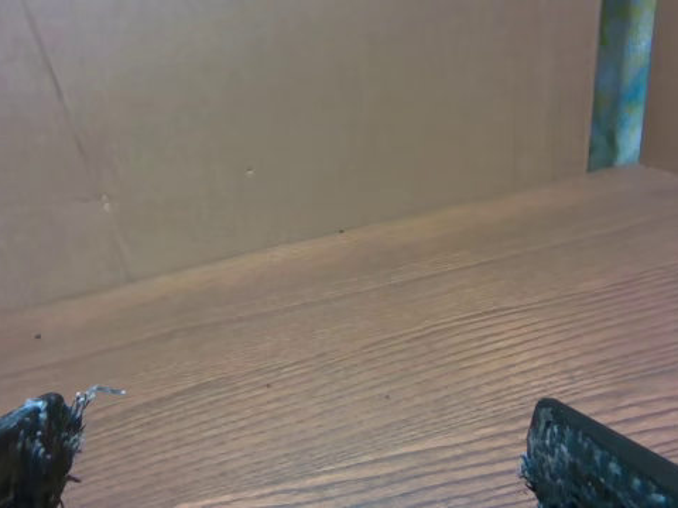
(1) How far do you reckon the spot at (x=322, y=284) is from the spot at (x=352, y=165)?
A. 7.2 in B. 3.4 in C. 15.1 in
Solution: A. 7.2 in
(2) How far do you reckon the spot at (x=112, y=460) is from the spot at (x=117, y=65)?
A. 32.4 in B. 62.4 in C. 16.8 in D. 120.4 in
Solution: C. 16.8 in
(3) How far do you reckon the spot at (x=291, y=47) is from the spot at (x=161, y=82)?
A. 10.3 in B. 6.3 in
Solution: B. 6.3 in
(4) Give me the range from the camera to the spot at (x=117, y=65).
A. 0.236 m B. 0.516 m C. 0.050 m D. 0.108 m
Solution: B. 0.516 m
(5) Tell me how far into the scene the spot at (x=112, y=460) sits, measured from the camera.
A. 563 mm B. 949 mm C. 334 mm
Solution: C. 334 mm
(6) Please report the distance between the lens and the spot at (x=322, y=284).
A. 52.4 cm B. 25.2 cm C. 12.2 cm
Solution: A. 52.4 cm
